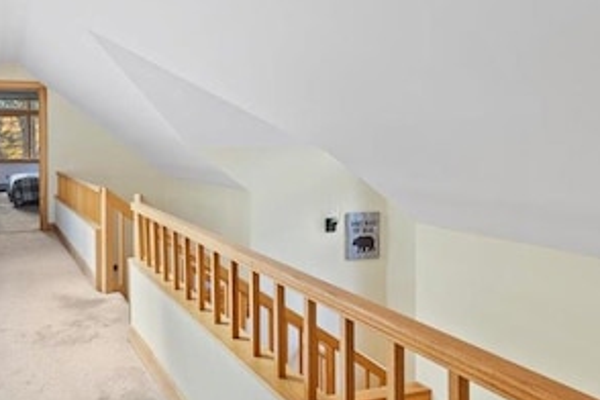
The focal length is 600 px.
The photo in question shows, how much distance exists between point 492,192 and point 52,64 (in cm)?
464

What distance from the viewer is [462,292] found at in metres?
3.05

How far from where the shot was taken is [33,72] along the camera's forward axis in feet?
22.6

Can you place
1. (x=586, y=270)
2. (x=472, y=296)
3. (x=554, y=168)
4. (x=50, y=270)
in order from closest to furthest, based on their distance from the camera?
(x=554, y=168) → (x=586, y=270) → (x=472, y=296) → (x=50, y=270)

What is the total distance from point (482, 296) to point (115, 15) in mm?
2200

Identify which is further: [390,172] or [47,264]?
[47,264]

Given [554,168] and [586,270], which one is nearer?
[554,168]

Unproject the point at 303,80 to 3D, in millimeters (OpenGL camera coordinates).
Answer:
(-1, 438, -2200)

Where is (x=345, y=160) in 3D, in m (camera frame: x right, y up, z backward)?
(0.19, 0.19, -2.79)

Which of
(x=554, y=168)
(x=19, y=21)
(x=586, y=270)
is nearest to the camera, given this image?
(x=554, y=168)

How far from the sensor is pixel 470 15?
1.36 metres

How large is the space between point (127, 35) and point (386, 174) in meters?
1.55

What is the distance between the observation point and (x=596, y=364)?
245cm

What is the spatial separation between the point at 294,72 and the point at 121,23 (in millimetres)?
1266

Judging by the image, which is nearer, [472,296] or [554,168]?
[554,168]

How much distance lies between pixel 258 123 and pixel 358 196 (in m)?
2.58

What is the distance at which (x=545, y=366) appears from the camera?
266 centimetres

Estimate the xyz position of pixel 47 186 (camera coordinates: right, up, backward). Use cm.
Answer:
(-339, 17, -761)

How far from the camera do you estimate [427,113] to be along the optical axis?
75.3 inches

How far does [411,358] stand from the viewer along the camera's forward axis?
12.8 feet

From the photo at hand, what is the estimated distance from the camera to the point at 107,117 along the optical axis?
637 centimetres

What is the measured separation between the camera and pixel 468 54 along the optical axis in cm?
150

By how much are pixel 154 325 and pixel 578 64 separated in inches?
97.8
